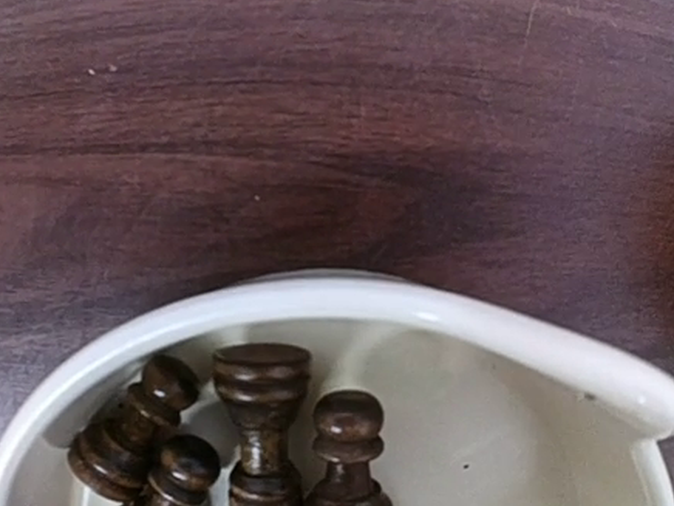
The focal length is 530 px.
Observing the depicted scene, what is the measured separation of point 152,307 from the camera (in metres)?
0.10

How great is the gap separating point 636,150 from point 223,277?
95mm

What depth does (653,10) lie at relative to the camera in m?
0.10

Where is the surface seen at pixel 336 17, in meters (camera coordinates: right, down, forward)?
(0.000, -0.049, 0.103)

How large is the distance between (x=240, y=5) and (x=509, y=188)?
0.07 m

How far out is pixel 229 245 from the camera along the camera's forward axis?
103 mm

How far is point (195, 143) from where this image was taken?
102mm

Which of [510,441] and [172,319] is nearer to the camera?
[172,319]

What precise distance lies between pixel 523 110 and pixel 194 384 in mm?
85

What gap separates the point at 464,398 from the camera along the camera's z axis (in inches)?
3.80

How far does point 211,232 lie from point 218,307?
0.04 m

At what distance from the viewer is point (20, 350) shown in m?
0.10

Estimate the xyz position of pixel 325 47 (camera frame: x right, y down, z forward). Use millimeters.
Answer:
(-2, -42, 103)

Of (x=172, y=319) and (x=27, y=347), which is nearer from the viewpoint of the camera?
(x=172, y=319)

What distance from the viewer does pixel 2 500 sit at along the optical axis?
66mm

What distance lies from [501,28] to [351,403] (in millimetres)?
83

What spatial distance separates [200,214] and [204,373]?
32mm

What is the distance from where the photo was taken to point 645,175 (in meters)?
0.10

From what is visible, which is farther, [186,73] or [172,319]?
[186,73]

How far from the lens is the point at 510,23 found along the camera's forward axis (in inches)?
4.09

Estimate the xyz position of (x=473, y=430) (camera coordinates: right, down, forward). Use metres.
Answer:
(0.027, 0.035, 0.097)
